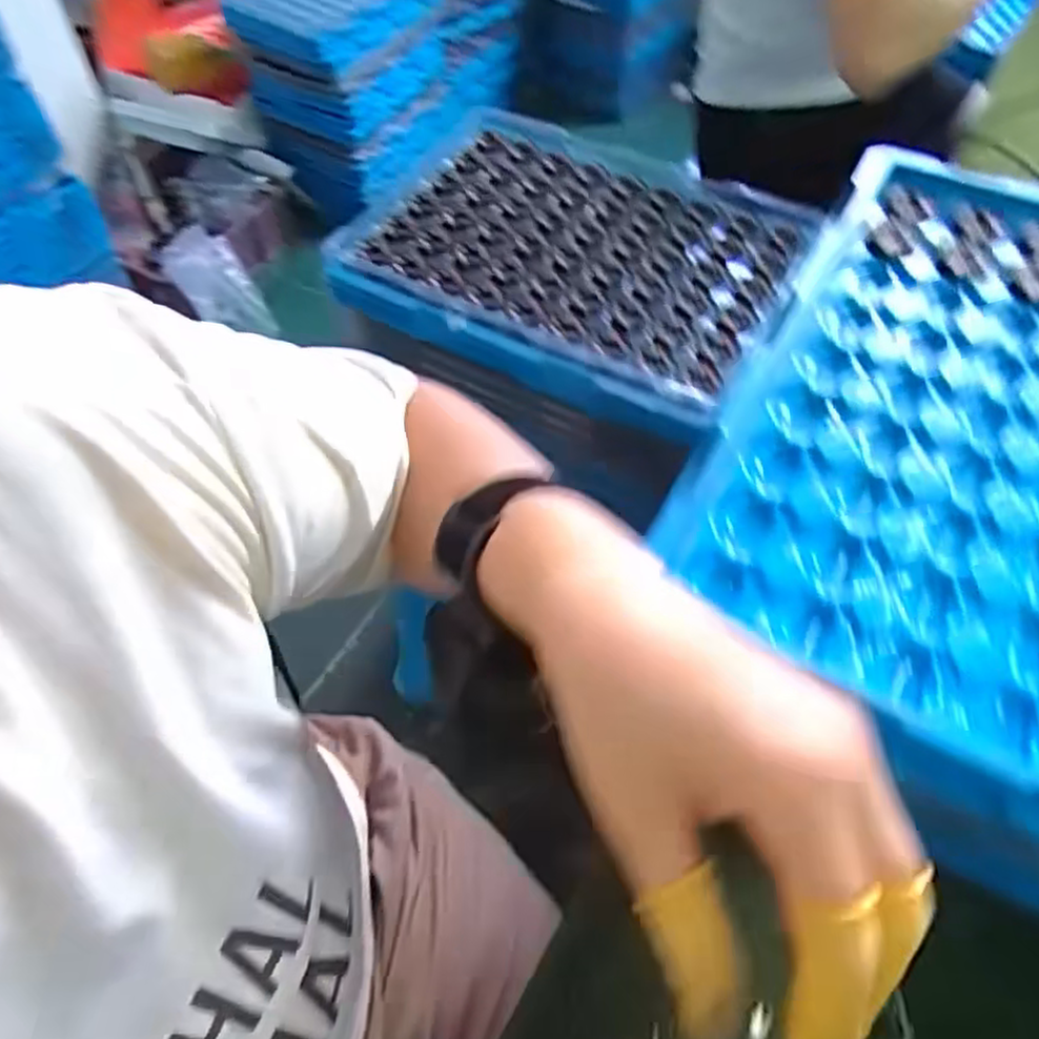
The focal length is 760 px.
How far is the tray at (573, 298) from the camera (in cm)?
67.2
